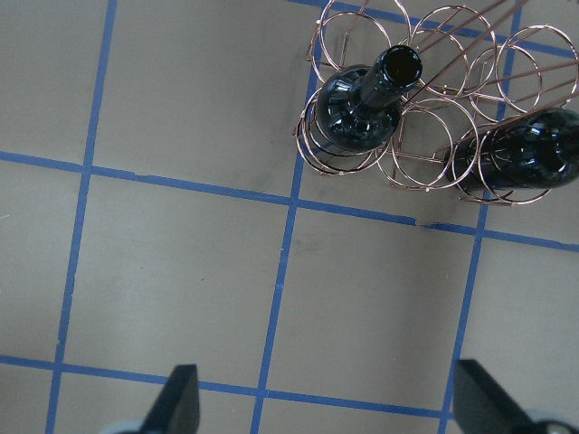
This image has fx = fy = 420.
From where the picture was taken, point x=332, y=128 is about 341 millimeters away.
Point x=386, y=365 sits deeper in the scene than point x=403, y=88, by 276 millimeters.
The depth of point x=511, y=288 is 536 millimeters.
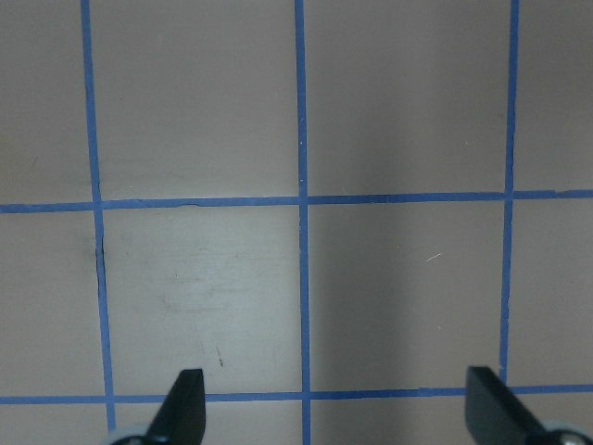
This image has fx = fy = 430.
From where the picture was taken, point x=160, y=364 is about 521 millimeters away.
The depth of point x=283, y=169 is 499 millimeters.
